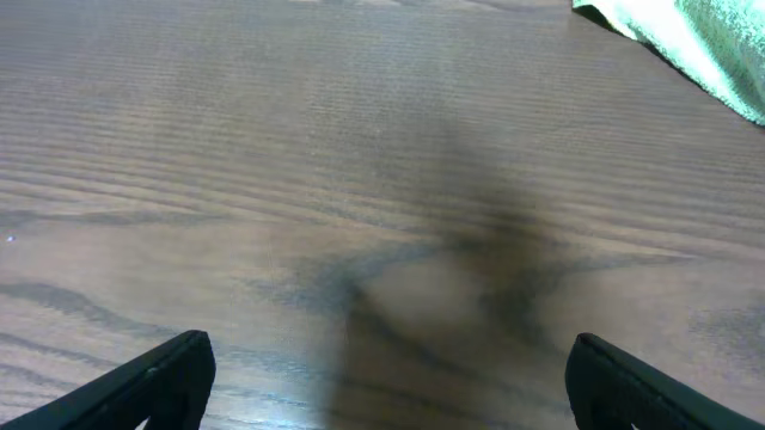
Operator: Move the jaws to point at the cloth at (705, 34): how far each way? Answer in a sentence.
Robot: To face the cloth head-on, the hand should translate 199 millimeters to the right and 69 millimeters up.
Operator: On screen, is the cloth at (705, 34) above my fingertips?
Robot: Yes.
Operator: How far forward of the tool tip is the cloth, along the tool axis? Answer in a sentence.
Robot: The gripper's remaining advance to be level with the cloth is 193 millimeters.
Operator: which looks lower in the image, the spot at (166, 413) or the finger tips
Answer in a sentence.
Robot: The spot at (166, 413) is lower in the image.
